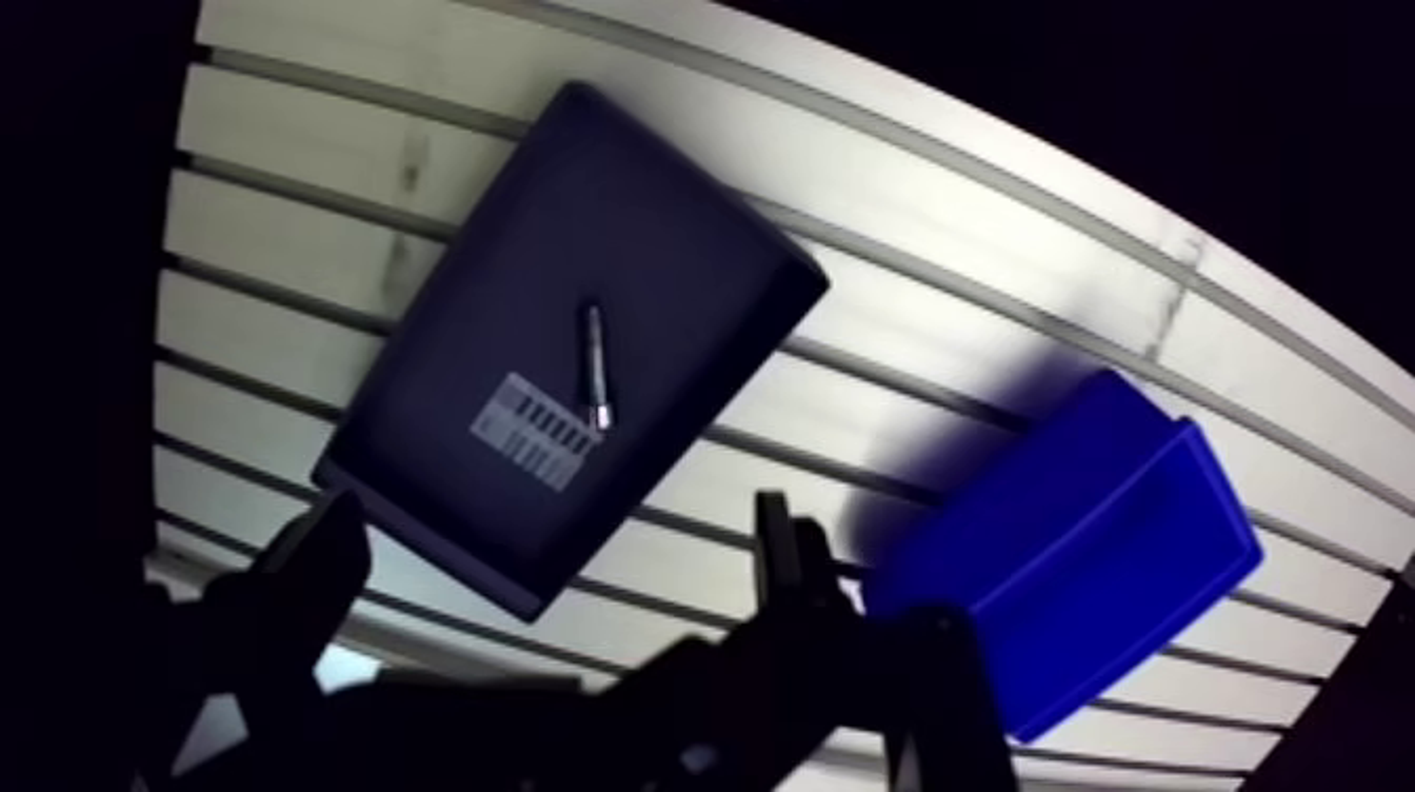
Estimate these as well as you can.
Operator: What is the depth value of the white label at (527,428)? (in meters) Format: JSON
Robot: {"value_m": 0.351}
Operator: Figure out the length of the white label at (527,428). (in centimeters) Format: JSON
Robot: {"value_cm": 4.9}
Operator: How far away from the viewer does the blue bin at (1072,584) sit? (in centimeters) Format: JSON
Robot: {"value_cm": 38.2}
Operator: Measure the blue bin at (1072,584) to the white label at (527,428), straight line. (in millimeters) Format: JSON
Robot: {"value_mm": 283}
